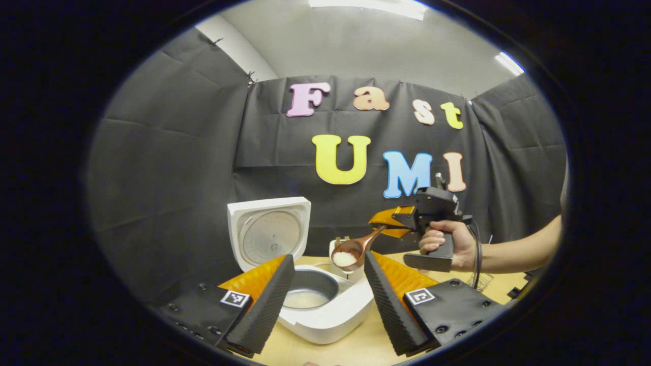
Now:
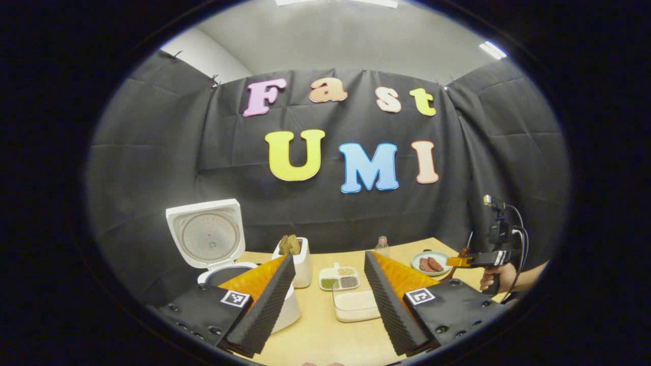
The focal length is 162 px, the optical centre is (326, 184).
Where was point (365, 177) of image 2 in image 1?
[405, 183]
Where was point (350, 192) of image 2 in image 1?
[391, 197]
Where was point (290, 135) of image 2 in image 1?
[337, 139]
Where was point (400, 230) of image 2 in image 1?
hidden
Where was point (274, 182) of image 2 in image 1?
[318, 185]
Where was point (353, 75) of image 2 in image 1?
[392, 86]
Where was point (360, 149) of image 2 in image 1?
[402, 157]
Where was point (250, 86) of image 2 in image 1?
[293, 87]
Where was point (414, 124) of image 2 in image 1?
[446, 136]
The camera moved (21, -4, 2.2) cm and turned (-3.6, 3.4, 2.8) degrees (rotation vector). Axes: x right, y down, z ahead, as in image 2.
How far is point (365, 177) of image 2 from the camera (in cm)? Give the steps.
In image 1: (405, 183)
Lens distortion: too large to triangulate
Depth by eye ≈ 93.6 cm
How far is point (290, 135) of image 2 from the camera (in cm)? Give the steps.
In image 1: (337, 139)
Lens distortion: too large to triangulate
Depth by eye ≈ 90.6 cm
